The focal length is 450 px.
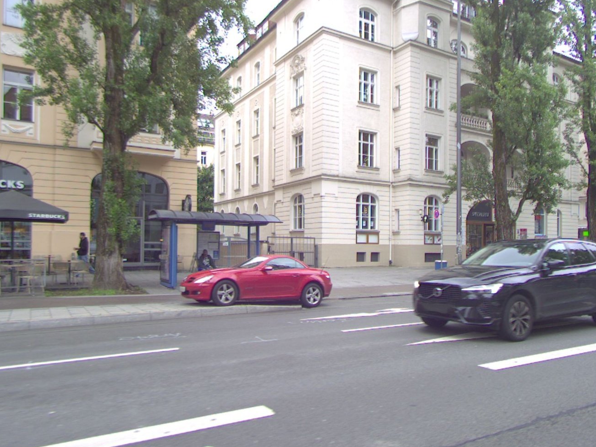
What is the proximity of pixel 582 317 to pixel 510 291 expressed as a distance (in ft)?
11.0

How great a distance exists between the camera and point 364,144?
33.2 meters

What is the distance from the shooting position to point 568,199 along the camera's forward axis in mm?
41257

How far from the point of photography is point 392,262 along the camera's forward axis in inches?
1133

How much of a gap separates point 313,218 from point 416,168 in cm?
768

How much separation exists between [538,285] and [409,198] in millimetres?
22136

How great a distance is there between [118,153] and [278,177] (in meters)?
18.1

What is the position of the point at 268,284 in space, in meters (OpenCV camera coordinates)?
(-0.73, 1.45, 11.22)

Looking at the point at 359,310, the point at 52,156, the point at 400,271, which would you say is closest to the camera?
the point at 359,310

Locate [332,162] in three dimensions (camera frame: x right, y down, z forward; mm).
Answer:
(2106, -3597, 27997)

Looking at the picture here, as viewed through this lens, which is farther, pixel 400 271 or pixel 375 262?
pixel 375 262

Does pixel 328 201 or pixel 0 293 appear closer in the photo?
pixel 0 293

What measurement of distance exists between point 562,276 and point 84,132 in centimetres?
2018

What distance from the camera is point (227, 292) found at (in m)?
10.7

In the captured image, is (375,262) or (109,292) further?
(375,262)

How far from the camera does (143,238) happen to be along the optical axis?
882 inches

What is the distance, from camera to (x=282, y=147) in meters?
31.9

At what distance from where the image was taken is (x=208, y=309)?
1011cm

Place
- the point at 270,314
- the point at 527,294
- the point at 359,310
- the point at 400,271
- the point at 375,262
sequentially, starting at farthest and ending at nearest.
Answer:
the point at 375,262 > the point at 400,271 > the point at 270,314 > the point at 359,310 > the point at 527,294

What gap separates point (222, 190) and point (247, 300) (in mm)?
34761

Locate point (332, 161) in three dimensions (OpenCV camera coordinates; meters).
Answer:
(2.15, -3.68, 28.02)

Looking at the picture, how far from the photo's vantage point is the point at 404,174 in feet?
96.8

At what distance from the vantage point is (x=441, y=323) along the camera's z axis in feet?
26.8
